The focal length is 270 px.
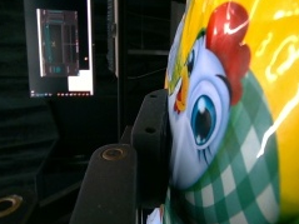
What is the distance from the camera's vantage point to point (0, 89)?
7.281 feet

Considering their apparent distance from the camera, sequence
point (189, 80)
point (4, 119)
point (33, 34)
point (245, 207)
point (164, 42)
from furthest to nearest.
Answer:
point (4, 119) > point (164, 42) > point (33, 34) > point (189, 80) > point (245, 207)

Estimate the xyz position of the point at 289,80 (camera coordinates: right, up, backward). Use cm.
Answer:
(2.7, 0.6, -4.8)

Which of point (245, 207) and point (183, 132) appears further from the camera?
point (183, 132)

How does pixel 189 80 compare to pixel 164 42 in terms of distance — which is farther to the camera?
pixel 164 42

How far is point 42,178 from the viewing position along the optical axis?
6.014ft

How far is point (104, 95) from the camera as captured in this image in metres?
2.036

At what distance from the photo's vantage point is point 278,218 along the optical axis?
0.176 feet

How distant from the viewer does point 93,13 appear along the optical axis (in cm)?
173.5

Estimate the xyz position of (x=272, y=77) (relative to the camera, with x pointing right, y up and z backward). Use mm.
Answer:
(25, 7, -52)

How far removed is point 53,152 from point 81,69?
28.19 inches

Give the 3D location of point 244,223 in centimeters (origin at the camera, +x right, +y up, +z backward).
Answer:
(2.2, -2.6, -6.1)

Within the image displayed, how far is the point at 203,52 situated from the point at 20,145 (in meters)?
2.513

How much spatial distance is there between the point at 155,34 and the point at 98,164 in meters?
1.965

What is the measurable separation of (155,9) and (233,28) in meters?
1.980

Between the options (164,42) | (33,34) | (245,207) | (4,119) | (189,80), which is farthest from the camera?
(4,119)

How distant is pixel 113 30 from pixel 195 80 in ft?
4.837

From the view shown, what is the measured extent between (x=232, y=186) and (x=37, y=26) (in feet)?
6.136

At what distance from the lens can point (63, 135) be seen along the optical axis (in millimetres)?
2164

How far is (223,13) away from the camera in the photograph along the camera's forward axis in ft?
0.214

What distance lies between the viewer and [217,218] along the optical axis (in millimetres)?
69

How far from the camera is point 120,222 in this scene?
2.44 inches

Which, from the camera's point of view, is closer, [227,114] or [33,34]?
[227,114]
